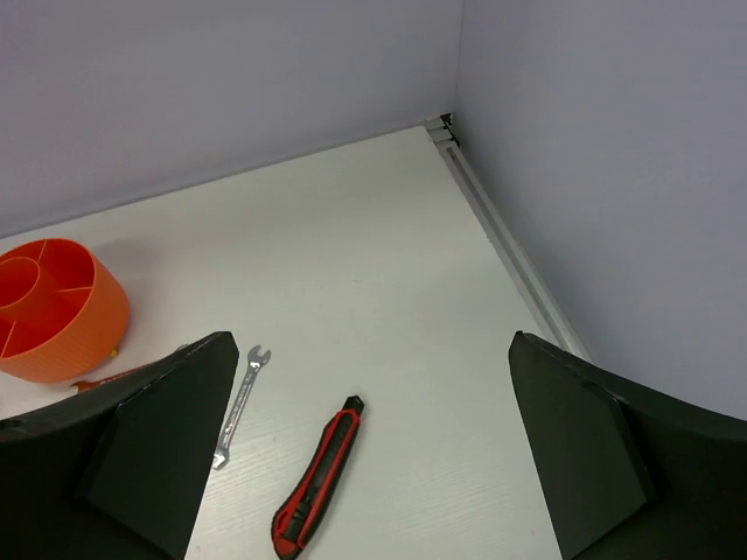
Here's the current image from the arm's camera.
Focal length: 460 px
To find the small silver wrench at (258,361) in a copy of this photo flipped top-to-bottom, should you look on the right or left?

left

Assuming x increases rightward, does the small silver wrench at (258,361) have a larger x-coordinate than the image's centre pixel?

no

